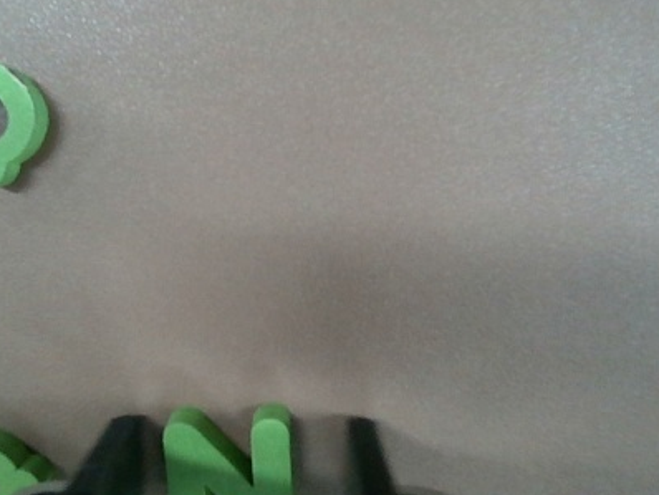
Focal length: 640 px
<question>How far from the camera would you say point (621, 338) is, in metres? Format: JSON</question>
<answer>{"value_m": 0.157}</answer>
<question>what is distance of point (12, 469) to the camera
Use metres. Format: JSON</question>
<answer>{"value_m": 0.144}</answer>
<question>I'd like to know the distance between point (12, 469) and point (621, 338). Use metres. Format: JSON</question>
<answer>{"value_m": 0.146}</answer>
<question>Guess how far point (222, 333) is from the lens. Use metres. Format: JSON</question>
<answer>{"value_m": 0.151}</answer>
